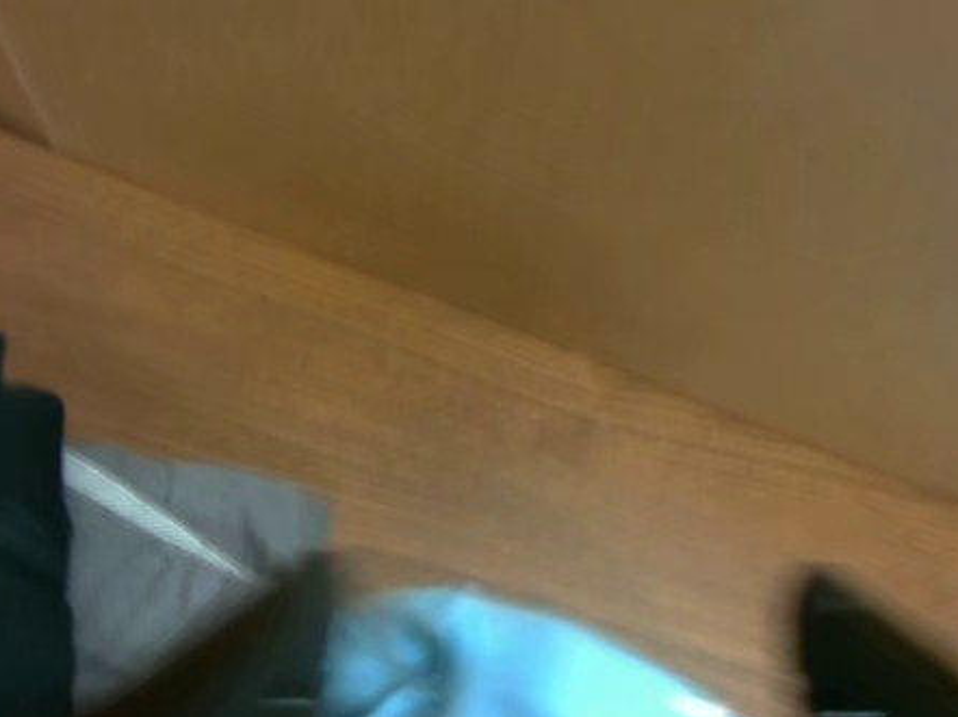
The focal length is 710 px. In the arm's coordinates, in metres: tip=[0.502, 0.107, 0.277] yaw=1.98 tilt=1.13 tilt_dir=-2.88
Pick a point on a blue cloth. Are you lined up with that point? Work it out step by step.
Blue cloth: at (447, 659)
Spot straight below the gripper: below the image
Gap right in the image: about 0.025 m
Gap up in the image: about 0.055 m
Image right, in the arm's axes = (cos(yaw), sin(yaw)) = (cos(1.98), sin(1.98)) = (-0.398, 0.917)
Image up, in the arm's axes = (-sin(yaw), cos(yaw)) = (-0.917, -0.398)
Move = gap right * image right + gap up * image up = 0.025 * (-0.398, 0.917) + 0.055 * (-0.917, -0.398) = (-0.060, 0.001) m
New position = tip + move = (0.502, 0.107) + (-0.060, 0.001) = (0.442, 0.108) m
Length of the move = sqrt((-0.060)^2 + 0.001^2) = 0.060 m
Lined up (within 0.02 m)? 0.060 >= 0.02, so no
